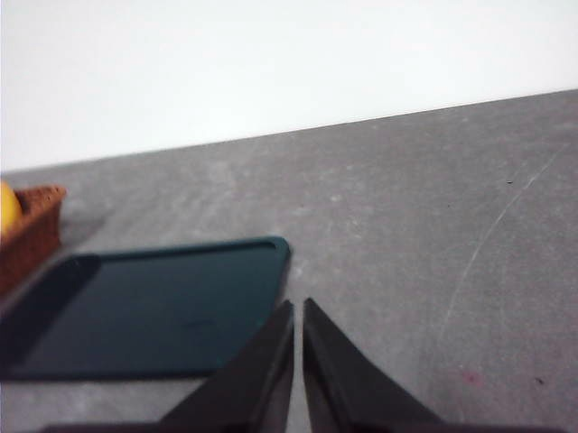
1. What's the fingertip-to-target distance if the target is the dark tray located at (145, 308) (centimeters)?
about 27.4cm
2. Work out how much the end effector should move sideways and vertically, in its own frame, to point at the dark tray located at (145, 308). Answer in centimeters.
13.2cm to the left; 13.3cm down
